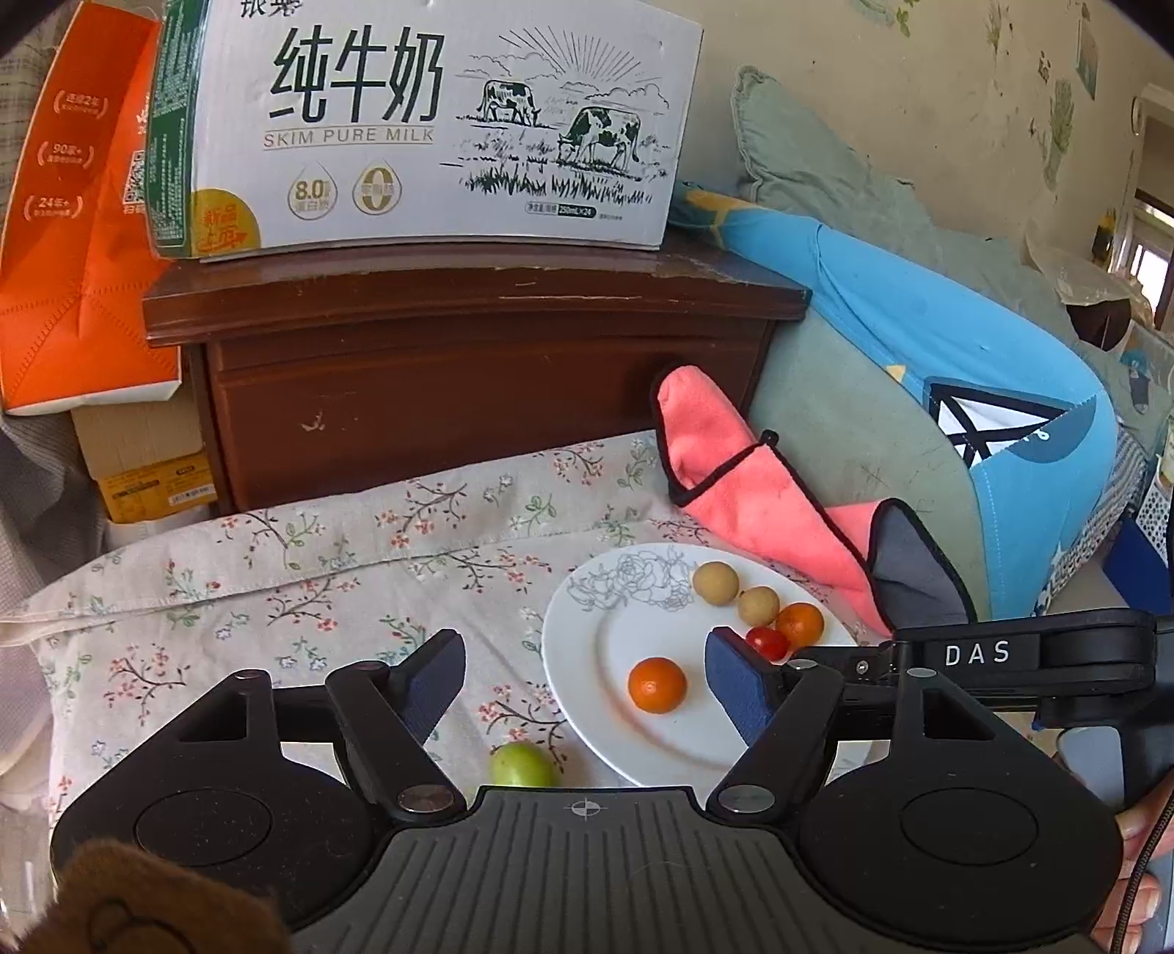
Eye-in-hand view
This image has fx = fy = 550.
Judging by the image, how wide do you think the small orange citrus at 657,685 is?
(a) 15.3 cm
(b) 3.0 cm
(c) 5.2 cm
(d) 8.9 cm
b
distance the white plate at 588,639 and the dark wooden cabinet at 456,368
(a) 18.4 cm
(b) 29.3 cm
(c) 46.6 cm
a
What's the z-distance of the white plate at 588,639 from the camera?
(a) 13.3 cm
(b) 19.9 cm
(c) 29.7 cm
c
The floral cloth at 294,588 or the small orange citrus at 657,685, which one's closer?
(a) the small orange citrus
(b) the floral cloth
a
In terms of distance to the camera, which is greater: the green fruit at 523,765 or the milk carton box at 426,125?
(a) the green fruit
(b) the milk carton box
b
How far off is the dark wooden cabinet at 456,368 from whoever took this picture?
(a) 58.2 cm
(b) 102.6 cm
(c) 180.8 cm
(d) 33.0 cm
d
